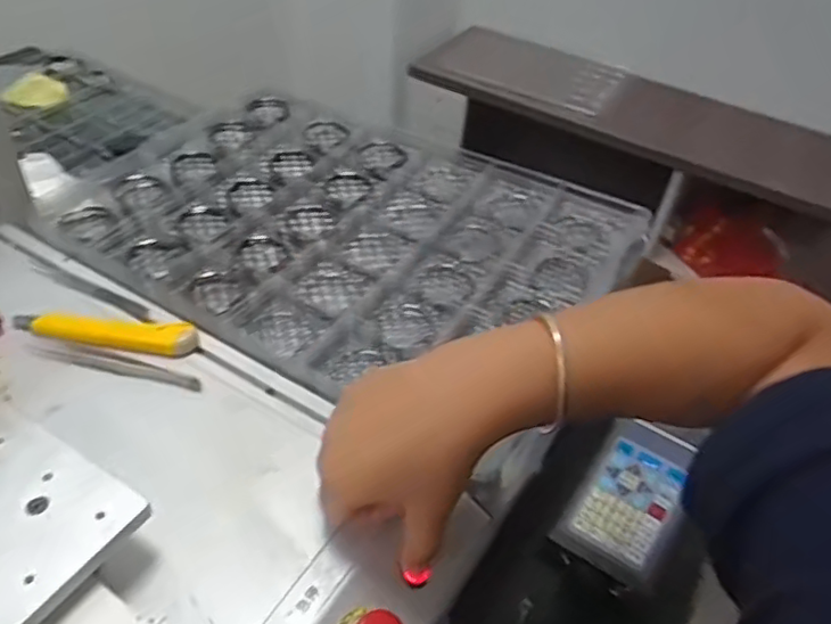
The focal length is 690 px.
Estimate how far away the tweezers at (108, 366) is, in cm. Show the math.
Edges: (34, 348), (201, 386)
Actual size across the view ≈ 11.4 cm
Size in pixels = √((201 - 34)² + (386 - 348)²) = 171 px
Distance from the camera = focal length × actual size / size in pixels = 690 × 11.4 / 171 = 46.0 cm
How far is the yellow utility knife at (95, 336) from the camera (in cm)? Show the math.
Edges: (14, 326), (198, 341)
Actual size across the view ≈ 12.8 cm
Size in pixels = √((198 - 14)² + (341 - 326)²) = 185 px
Distance from the camera = focal length × actual size / size in pixels = 690 × 12.8 / 185 = 47.7 cm
